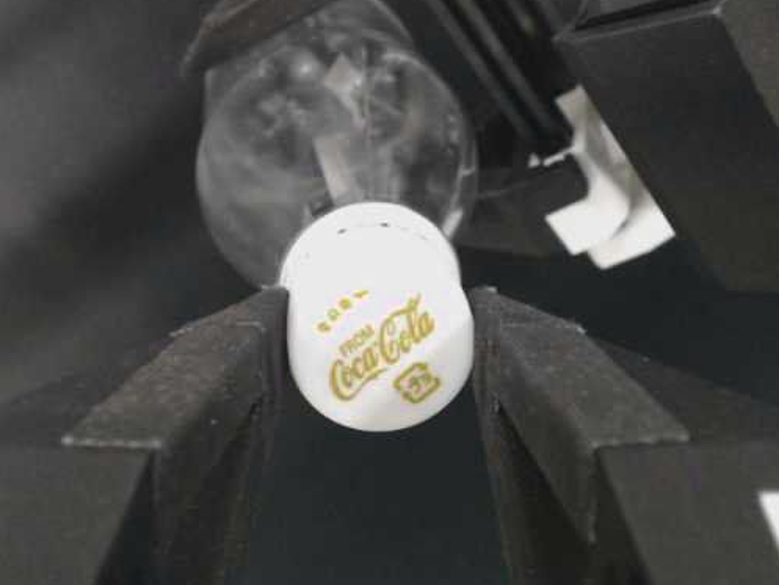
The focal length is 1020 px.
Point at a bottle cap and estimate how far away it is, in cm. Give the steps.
Location: (380, 333)
Edge pixels: (365, 203), (391, 431)
Apparent size = sqrt((391 - 365)^2 + (431 - 203)^2) = 229 px
Real size ≈ 3.7 cm
Depth = focal length * real size / apparent size = 1020 * 3.7 / 229 = 16.5 cm
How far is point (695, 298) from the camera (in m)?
0.399
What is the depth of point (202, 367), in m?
0.113
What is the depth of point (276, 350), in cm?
14.7
